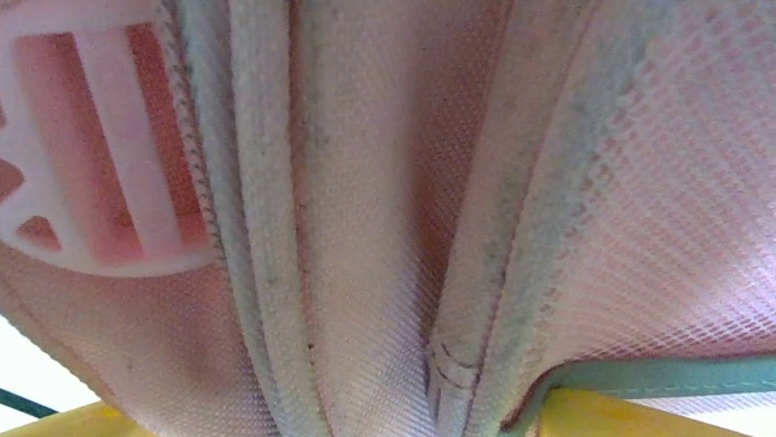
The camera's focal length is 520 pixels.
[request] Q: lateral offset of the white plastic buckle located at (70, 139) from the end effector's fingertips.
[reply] left: 3.8 centimetres
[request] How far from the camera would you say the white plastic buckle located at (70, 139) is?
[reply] 6.5 centimetres
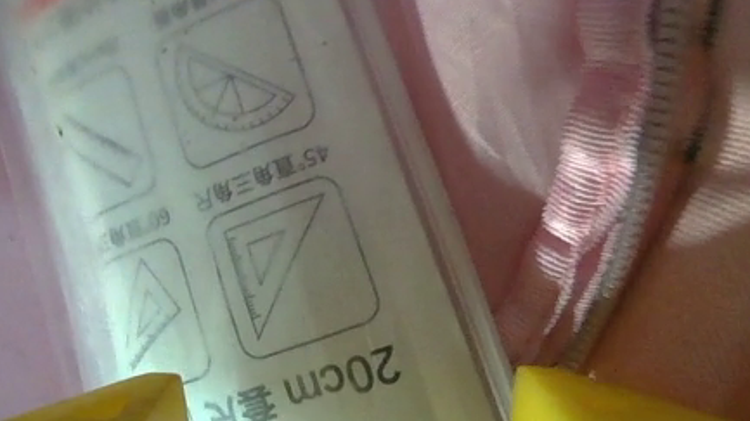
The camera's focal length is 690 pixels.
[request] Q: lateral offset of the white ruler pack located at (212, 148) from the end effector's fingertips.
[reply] left: 2.1 centimetres
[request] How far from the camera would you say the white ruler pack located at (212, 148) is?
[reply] 11.0 centimetres
